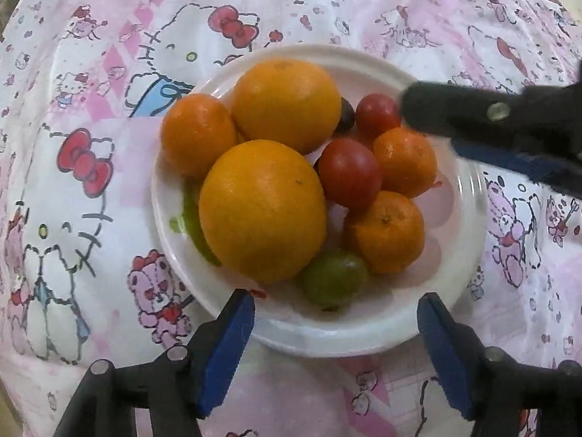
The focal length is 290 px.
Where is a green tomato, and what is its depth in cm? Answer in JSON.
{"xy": [334, 277], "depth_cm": 13.4}
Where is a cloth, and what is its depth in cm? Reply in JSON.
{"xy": [135, 11], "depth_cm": 15.7}
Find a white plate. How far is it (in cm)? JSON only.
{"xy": [381, 319], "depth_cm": 14.0}
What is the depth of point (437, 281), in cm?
15.3
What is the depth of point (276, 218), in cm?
11.1
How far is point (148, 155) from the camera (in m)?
0.14
